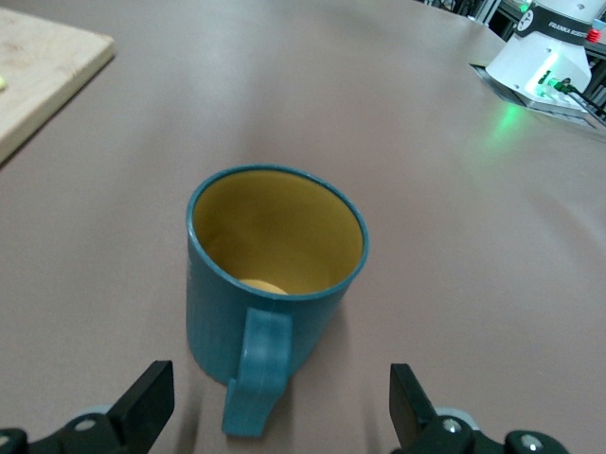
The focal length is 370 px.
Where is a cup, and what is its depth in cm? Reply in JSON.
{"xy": [278, 240], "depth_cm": 21.8}
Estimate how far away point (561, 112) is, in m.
0.746
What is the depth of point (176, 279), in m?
0.234
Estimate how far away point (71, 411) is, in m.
0.169
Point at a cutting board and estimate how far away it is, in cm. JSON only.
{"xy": [49, 59], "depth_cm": 34.8}
